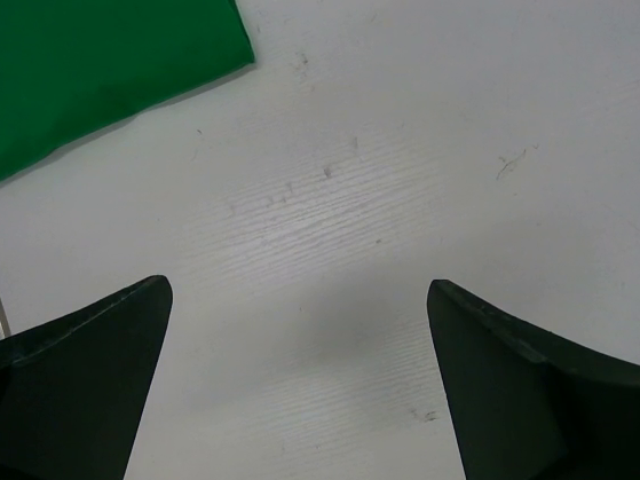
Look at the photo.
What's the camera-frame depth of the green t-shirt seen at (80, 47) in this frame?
about 0.319 m
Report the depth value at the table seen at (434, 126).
about 0.324 m
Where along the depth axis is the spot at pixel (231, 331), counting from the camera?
about 0.332 m
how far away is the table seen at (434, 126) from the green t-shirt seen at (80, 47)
about 0.263 m
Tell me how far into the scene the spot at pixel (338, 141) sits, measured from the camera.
about 0.329 m
